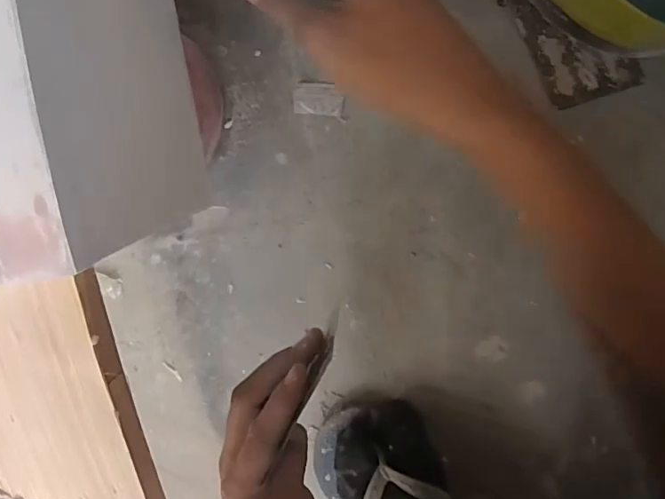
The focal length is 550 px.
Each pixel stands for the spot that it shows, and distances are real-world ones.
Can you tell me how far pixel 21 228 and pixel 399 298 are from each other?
29.8 cm

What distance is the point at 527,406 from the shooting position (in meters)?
0.429

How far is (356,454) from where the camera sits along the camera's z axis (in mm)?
448

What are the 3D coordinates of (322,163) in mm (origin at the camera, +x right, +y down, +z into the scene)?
(-6, -67, 421)

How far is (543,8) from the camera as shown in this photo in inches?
13.37

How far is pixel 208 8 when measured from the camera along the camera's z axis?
39.6 centimetres

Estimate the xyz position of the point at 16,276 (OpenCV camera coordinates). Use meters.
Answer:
(-0.139, 0.008, 0.212)

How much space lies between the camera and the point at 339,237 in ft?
1.416

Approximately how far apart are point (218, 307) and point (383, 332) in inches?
5.83

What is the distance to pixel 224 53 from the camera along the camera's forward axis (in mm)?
410

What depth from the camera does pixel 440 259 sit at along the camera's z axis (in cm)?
41.9

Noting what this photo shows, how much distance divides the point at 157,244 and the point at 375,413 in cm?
24.4

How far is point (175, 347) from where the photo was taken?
0.494 m

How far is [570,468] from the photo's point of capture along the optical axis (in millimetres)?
437

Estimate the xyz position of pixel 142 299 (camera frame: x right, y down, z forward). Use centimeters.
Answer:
(-17.5, 4.4, 48.2)
